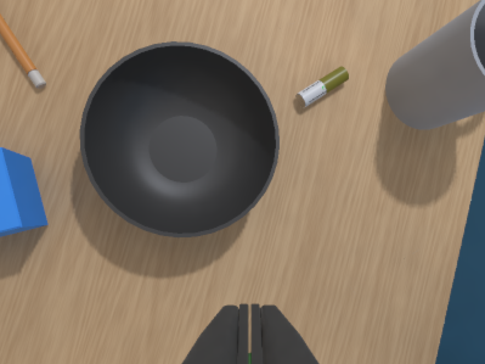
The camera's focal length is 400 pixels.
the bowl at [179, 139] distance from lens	34.1 centimetres
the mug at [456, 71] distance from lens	28.7 centimetres
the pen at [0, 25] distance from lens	32.2 centimetres
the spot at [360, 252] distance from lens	36.3 centimetres
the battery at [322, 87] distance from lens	35.4 centimetres
